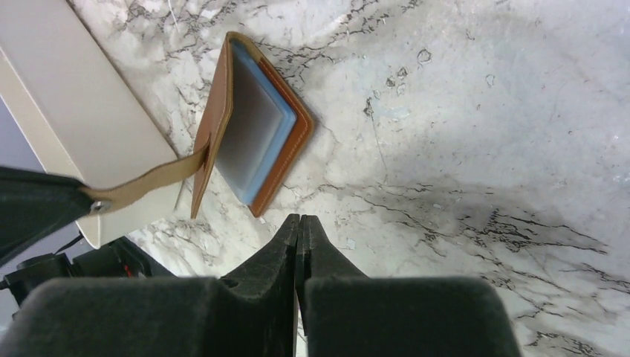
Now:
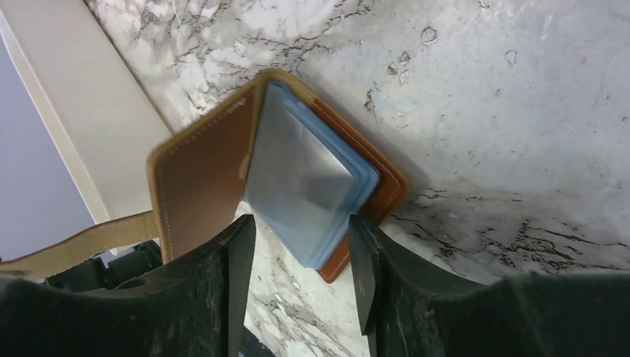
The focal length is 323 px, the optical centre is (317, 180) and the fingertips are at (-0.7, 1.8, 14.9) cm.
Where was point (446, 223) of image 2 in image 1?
[431, 212]
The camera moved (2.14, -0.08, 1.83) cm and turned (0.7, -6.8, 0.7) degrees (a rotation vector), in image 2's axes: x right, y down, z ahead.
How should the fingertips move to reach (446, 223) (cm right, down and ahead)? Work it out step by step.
In image 1: (431, 212)
Lens distortion: small
Without the rotation = (431, 212) rotated by (-0.7, 6.8, -0.7) degrees = (477, 216)
Parallax in x = 477 - 446 = 31 px
Pixels from centre = 477 - 317 = 160 px
Depth = (focal length * move right - pixels from centre * move ahead) / parallax = (323 * 2.14 - 160 * 1.83) / 31 = (691.22 - 292.8) / 31 = 398.42 / 31 = 12.9 cm
Right of the camera = (x - centre x) * depth / focal length = (446 - 317) * 12.9 / 323 = 5.2 cm
Down from the camera = (y - centre y) * depth / focal length = (223 - 180) * 12.9 / 323 = 1.7 cm
From the fingertips = (right, down, depth) - fingertips = (5.2, 1.7, 12.9) - (-0.7, 1.8, 14.9) = (5.9, -0.1, -2.0) cm
Between the fingers? no
